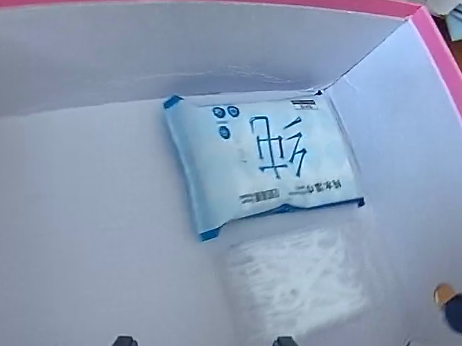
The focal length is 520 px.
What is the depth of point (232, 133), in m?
0.287
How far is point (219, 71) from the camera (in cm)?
29.1
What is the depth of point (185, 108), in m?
0.285
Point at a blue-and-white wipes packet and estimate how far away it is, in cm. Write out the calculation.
Location: (260, 166)
Opposite edges: (249, 95), (276, 212)
Size in the image = √((276 − 249)² + (212 − 95)²) = 120 px
Physical size ≈ 7.1 cm
Depth = focal length × physical size / size in the image = 520 × 7.1 / 120 = 30.8 cm
